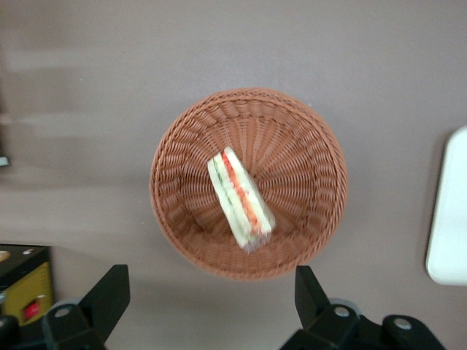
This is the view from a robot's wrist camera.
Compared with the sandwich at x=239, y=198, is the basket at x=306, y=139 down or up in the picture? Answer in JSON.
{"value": "up"}

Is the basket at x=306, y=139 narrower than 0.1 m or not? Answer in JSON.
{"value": false}

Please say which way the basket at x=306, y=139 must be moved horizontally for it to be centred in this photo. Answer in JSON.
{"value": "left"}

